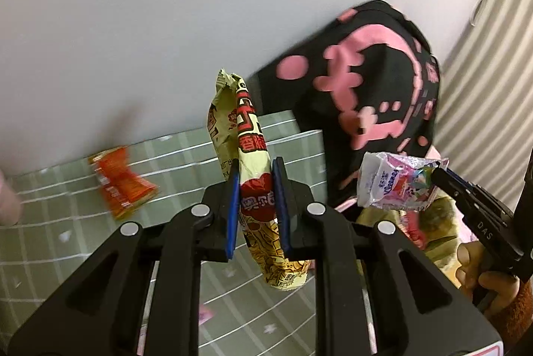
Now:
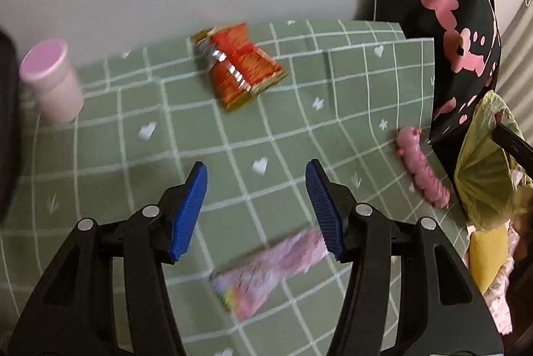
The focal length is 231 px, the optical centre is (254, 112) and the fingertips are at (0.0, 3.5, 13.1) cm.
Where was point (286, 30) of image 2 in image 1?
[163, 146]
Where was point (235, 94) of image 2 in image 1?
[121, 209]
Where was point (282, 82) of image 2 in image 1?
[159, 195]
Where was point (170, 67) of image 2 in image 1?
[76, 183]
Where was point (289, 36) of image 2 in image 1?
[164, 153]
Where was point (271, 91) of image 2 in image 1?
[152, 201]
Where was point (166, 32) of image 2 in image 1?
[70, 152]
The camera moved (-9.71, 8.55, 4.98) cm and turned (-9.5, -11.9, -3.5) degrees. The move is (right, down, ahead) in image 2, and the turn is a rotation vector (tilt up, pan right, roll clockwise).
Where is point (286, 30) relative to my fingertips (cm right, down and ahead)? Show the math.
Same point in image 1: (163, 146)
Lens distortion: too large to triangulate
Depth ≈ 25.3 cm
Right of the camera ≈ 3.7 cm
Down from the camera ≈ -9.4 cm
From the fingertips = (right, down, depth) - fingertips = (3.7, -9.4, 25.3) - (0.0, 3.5, 13.1) = (3.7, -12.9, 12.2) cm
Between the fingers? no
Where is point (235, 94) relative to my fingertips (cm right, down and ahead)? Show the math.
Same point in image 1: (121, 209)
Lens distortion: too large to triangulate
Depth ≈ 21.9 cm
Right of the camera = (x - centre x) * depth / focal length = (235 - 254) * 21.9 / 231 = -1.8 cm
Down from the camera = (y - centre y) * depth / focal length = (94 - 112) * 21.9 / 231 = -1.7 cm
From the fingertips = (right, down, depth) - fingertips = (-1.8, -1.7, 21.9) - (0.0, 3.5, 13.1) = (-1.8, -5.2, 8.8) cm
Between the fingers? no
